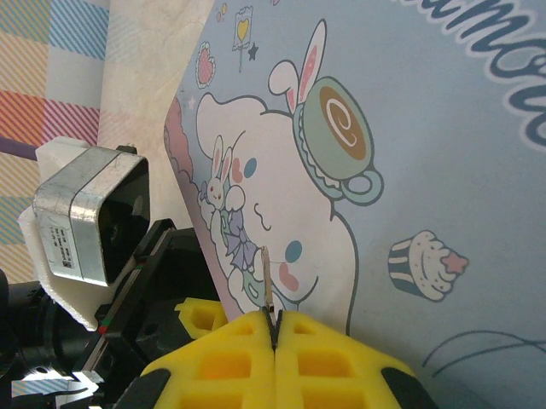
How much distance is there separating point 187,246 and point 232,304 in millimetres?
60

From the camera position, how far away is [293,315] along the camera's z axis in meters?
0.09

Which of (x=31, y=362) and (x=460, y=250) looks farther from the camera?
(x=31, y=362)

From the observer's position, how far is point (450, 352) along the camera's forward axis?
6.6cm

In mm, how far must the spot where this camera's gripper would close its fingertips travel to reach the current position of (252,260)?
30

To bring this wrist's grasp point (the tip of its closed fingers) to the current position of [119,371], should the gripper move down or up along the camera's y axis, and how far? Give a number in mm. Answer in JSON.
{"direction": "down", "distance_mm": 37}

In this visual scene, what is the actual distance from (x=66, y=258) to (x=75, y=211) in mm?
19

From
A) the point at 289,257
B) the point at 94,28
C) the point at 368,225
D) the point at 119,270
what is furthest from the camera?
the point at 94,28

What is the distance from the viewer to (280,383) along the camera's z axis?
0.06 meters

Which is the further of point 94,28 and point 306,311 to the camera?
point 94,28

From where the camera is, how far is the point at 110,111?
517 millimetres

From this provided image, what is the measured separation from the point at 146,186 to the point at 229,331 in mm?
92

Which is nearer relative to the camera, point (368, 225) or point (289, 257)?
point (368, 225)

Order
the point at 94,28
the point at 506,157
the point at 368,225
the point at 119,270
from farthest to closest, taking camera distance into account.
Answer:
1. the point at 94,28
2. the point at 119,270
3. the point at 368,225
4. the point at 506,157

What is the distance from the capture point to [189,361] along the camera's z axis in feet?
0.22

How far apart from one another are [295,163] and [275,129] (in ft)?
0.05

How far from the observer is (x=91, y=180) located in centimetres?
12.1

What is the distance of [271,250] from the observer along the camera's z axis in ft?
0.36

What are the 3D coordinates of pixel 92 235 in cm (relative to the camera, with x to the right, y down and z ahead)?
(-6.1, 1.0, 11.5)

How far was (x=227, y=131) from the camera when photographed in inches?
5.00

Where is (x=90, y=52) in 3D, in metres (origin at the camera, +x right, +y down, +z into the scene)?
(-0.319, -0.274, 0.594)

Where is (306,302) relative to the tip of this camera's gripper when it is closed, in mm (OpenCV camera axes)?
(9, -7, 4)

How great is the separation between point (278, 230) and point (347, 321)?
3.5cm

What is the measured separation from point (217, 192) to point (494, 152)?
0.09 metres

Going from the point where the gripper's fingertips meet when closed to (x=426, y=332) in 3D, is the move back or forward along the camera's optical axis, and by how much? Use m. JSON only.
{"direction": "back", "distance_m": 0.023}

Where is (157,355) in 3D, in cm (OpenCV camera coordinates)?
(-4.6, 6.2, 13.8)

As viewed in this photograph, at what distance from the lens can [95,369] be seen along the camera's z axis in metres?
0.13
